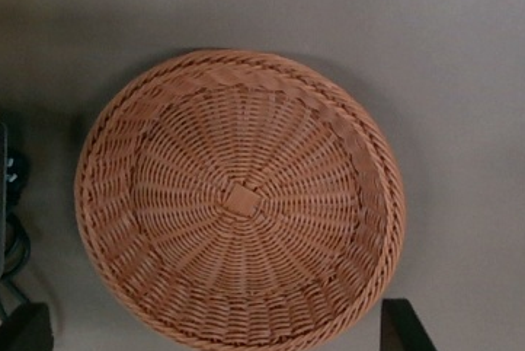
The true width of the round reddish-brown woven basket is 11.4 in.
